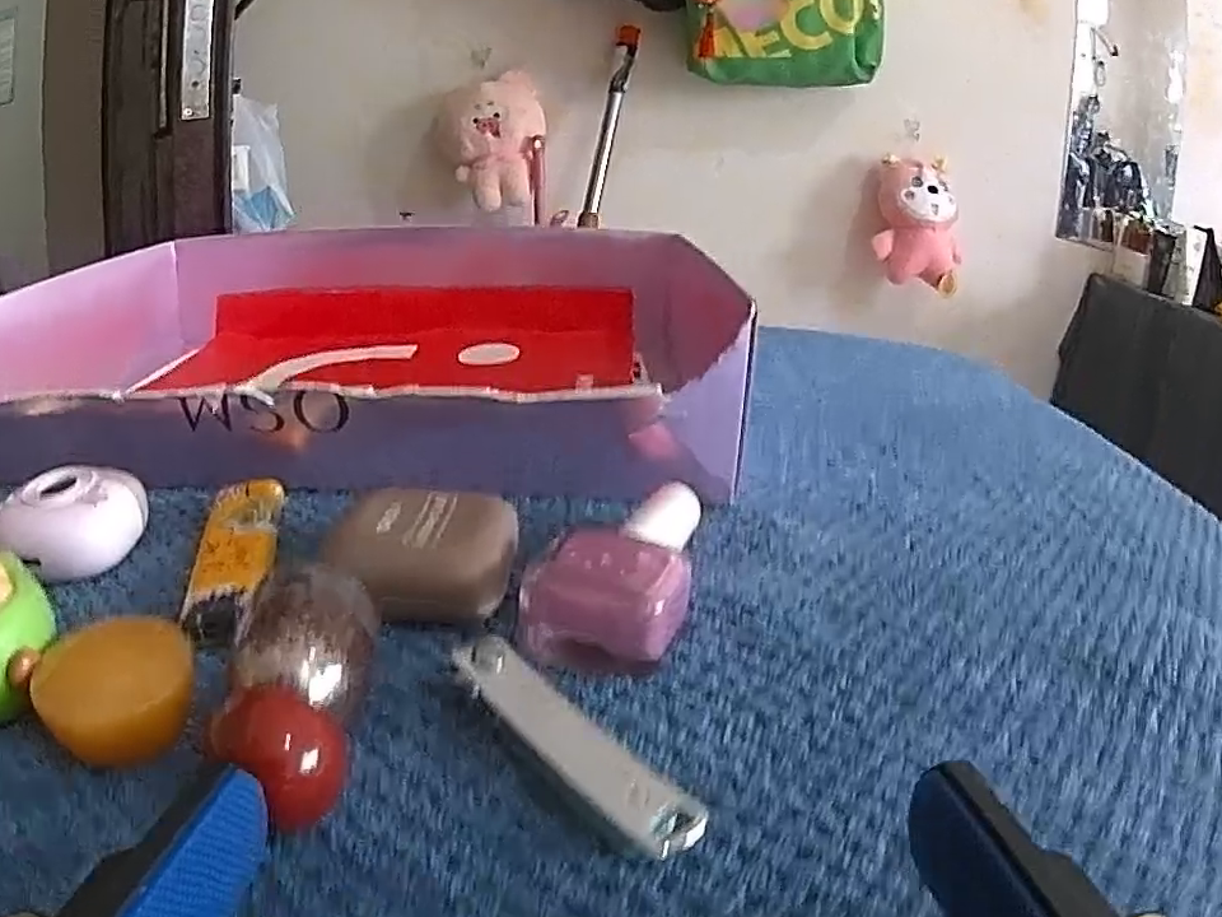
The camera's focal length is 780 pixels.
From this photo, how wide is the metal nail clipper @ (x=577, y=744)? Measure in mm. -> about 15 millimetres
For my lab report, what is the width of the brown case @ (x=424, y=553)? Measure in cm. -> about 4.8 centimetres
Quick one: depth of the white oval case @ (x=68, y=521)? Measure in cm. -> about 18.3 centimetres
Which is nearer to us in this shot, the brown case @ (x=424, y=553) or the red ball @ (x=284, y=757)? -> the red ball
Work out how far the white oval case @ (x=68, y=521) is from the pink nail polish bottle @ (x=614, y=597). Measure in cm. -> about 15.2 centimetres
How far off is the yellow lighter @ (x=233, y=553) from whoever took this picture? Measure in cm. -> about 19.3 centimetres
